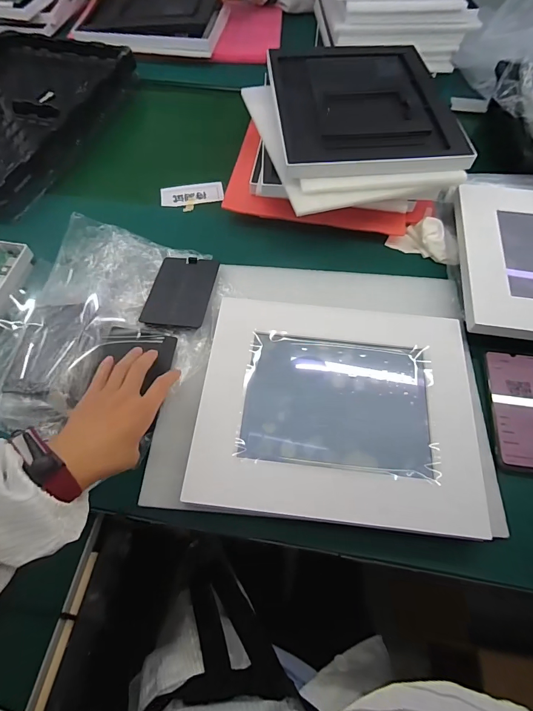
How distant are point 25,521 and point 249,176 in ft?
1.70

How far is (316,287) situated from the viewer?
0.61 m

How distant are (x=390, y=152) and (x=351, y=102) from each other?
108mm

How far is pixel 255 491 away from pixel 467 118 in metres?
0.85

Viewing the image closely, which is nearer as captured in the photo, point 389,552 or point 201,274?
point 389,552

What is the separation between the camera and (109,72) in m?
0.71

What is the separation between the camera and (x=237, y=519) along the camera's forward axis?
388mm

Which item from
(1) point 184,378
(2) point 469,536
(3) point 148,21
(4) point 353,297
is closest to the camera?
(2) point 469,536

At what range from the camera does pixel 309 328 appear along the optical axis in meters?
0.47

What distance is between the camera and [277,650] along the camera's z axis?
481mm

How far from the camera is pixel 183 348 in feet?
1.52

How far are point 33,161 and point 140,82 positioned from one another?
30.2 cm

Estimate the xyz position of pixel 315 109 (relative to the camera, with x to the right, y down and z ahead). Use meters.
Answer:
(0.070, -0.354, 0.535)

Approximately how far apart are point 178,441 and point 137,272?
0.25 m

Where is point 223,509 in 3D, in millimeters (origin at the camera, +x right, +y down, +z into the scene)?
(-44, 157, 379)

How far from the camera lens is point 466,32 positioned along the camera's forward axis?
0.71 meters

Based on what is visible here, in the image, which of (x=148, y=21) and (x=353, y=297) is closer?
(x=353, y=297)

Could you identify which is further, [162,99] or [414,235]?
[162,99]

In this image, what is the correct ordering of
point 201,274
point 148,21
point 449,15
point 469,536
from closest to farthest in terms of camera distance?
point 469,536, point 201,274, point 449,15, point 148,21

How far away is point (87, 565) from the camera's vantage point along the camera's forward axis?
0.42m

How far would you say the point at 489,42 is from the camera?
69.7cm

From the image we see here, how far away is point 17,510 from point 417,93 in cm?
68.6

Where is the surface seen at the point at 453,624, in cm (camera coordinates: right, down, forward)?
(34.6, 49.8, 68.9)
